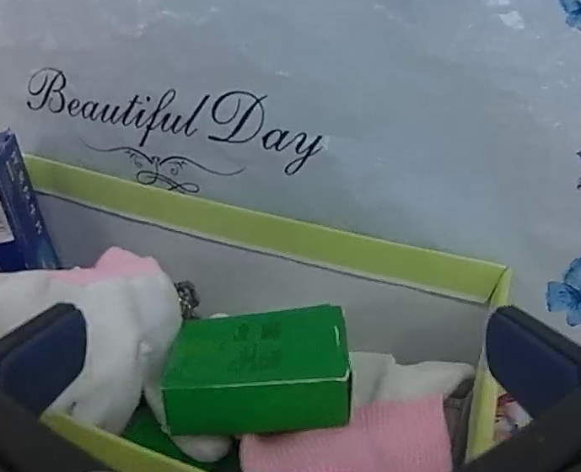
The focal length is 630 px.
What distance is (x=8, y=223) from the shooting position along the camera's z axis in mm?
287

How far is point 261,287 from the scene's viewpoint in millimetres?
315

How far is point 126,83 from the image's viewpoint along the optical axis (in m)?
0.306

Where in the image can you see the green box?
(256, 369)

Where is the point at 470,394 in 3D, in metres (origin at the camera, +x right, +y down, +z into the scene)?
(0.065, 0.059, 0.217)

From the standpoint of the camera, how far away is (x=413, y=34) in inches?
9.92

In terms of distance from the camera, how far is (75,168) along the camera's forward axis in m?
0.334

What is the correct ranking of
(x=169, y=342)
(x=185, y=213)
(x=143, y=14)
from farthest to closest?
(x=185, y=213) → (x=143, y=14) → (x=169, y=342)

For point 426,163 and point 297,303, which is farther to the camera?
point 297,303

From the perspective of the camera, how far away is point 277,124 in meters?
0.287

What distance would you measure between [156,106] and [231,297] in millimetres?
105

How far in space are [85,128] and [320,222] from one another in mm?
138

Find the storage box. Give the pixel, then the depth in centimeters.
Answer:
(340,238), 29.2 centimeters

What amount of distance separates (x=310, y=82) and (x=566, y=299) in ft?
0.513

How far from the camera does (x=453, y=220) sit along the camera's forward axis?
27.7 centimetres

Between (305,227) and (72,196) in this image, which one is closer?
(305,227)

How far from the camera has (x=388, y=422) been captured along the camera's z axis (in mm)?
206

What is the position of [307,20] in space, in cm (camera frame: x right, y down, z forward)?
(0.8, -9.4, 26.5)

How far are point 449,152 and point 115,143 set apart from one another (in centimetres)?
17.3
